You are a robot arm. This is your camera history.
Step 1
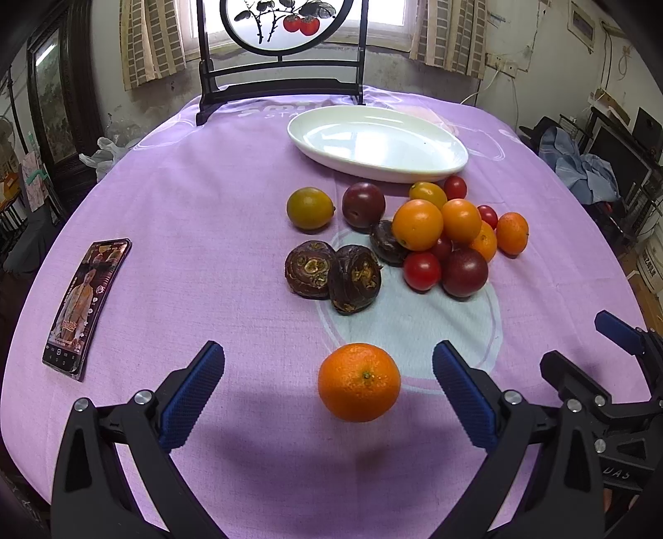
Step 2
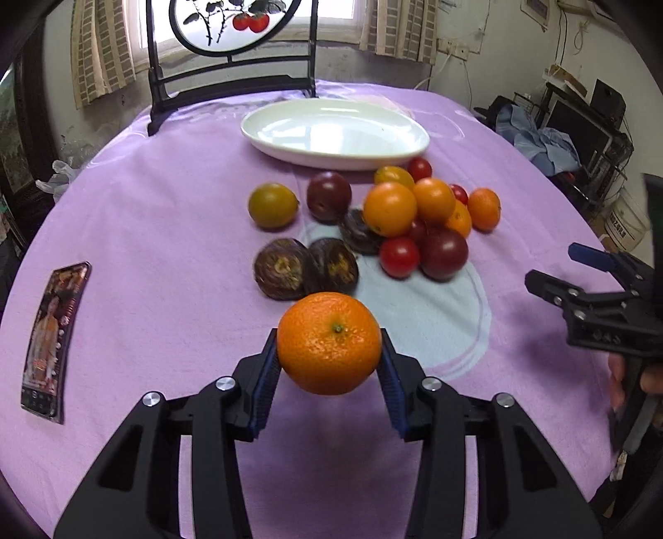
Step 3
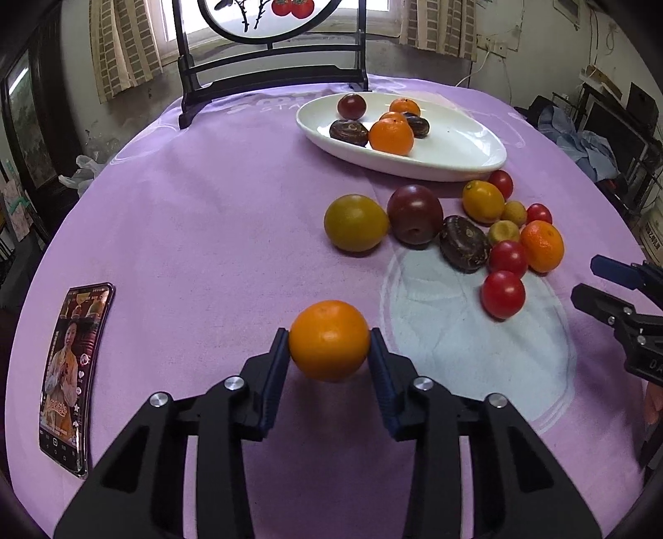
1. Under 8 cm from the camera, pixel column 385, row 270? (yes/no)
no
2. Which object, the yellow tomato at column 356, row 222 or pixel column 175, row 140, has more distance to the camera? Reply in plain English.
The farther one is pixel column 175, row 140.
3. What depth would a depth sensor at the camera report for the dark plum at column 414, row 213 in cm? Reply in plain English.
15.6 cm or so.
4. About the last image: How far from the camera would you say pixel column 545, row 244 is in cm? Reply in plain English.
It's about 14.2 cm away.
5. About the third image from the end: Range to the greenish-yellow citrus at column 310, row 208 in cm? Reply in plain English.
Roughly 21.2 cm.
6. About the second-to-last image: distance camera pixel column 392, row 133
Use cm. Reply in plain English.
Roughly 35.1 cm.
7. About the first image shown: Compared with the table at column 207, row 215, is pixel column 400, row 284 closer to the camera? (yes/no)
yes
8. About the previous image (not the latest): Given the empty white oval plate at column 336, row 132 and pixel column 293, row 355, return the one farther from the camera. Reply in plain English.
Probably the empty white oval plate at column 336, row 132.
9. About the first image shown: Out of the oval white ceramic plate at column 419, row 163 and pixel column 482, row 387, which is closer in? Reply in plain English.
It's pixel column 482, row 387.
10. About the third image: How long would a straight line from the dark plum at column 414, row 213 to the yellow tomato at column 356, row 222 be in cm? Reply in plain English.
4.0 cm or so.
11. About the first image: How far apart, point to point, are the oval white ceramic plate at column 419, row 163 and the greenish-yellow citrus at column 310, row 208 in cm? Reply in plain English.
Just about 19.7 cm.
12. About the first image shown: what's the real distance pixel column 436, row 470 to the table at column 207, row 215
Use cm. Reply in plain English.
Looks like 29.4 cm.
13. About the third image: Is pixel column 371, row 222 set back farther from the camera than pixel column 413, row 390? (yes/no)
yes
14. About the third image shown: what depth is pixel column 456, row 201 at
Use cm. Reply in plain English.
About 20.8 cm.
